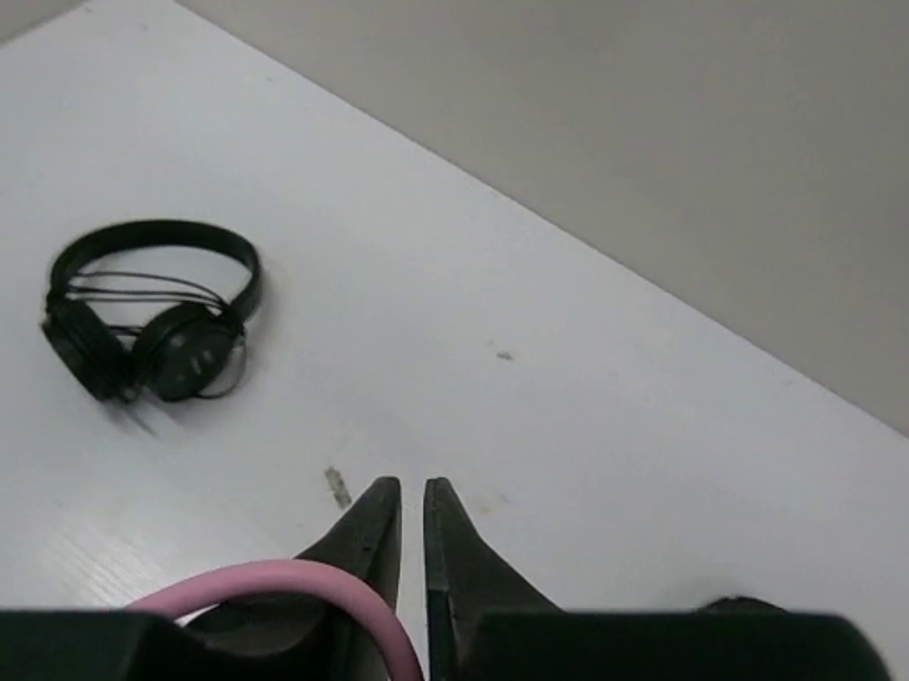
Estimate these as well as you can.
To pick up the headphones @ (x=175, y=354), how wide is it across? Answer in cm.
Approx. 13.7 centimeters
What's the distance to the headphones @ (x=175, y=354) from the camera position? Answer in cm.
Approx. 45.2 centimeters
